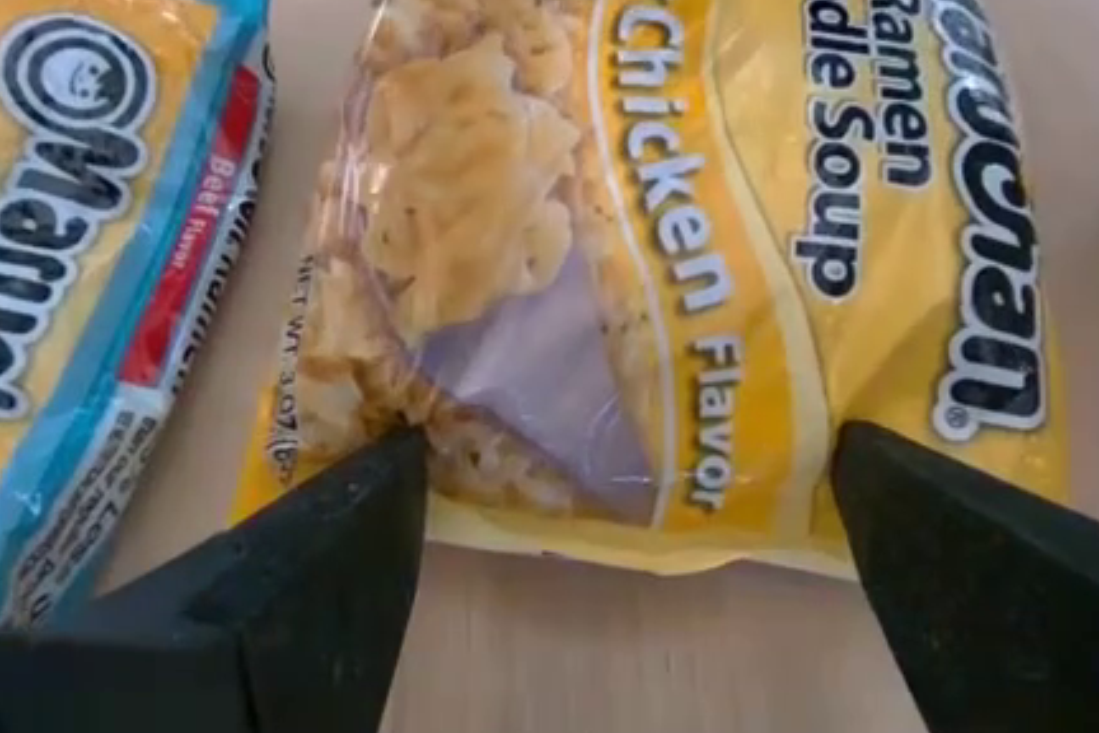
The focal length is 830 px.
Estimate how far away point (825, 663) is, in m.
0.116
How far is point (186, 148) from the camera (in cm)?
13.8
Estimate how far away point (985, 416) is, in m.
0.108
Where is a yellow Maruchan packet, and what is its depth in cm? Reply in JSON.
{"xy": [677, 255], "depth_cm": 10.8}
